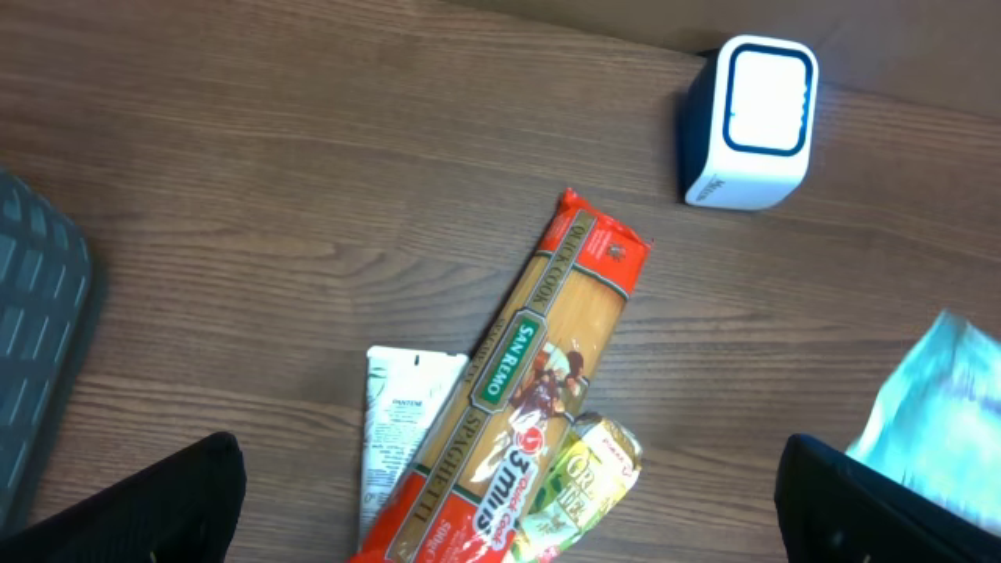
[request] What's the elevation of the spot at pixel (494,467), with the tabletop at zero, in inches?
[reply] About 2.8 inches.
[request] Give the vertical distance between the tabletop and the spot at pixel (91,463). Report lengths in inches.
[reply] About 0.0 inches.
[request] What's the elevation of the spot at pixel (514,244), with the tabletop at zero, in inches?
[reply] About 0.0 inches.
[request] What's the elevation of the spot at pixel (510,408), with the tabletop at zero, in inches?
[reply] About 2.5 inches.
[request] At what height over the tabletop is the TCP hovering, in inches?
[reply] About 11.7 inches.
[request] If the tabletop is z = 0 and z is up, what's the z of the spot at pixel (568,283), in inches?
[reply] About 1.7 inches.
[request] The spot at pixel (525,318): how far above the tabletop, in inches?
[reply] About 1.9 inches.
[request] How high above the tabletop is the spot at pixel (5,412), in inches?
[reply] About 2.5 inches.
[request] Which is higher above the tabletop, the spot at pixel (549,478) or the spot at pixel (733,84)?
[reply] The spot at pixel (733,84).
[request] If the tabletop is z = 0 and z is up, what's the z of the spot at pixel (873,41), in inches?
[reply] About 2.4 inches.
